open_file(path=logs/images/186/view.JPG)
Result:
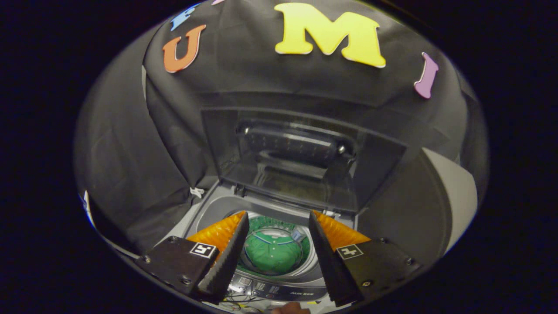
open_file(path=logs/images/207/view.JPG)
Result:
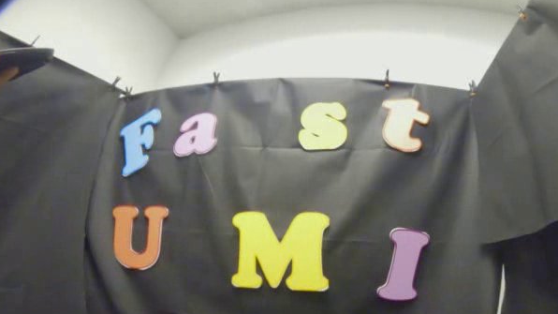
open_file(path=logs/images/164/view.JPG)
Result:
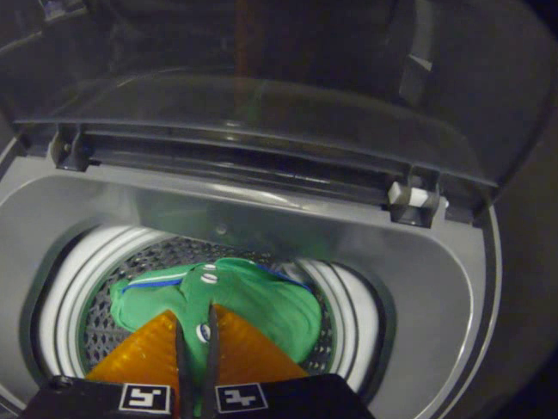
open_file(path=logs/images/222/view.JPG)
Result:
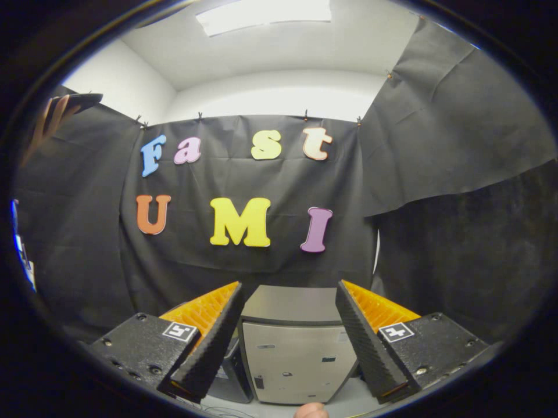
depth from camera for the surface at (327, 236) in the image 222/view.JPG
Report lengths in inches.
Depth: 41.3 inches.
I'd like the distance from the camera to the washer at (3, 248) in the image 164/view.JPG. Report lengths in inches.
Approximately 5.0 inches.
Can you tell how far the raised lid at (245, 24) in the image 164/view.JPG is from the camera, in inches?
The raised lid at (245, 24) in the image 164/view.JPG sits about 3.9 inches away.
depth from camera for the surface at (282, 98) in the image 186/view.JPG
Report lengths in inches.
Maybe 18.7 inches.
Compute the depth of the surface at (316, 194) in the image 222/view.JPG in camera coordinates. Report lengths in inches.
It's 42.3 inches away.
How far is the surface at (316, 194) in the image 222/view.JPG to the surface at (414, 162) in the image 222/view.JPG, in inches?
About 24.7 inches apart.
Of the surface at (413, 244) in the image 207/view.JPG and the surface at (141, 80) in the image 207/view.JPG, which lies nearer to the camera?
The surface at (413, 244) in the image 207/view.JPG is the nearer one.
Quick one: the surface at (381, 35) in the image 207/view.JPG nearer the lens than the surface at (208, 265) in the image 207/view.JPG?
nope
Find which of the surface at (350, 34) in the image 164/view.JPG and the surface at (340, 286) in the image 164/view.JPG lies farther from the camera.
The surface at (340, 286) in the image 164/view.JPG lies farther out.
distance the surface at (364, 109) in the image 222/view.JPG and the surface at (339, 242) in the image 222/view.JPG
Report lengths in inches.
Roughly 49.9 inches.
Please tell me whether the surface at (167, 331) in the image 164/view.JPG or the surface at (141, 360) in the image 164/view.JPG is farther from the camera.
The surface at (167, 331) in the image 164/view.JPG sits farther back.
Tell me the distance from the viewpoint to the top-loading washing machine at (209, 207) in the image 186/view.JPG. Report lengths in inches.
Roughly 11.6 inches from the viewpoint.
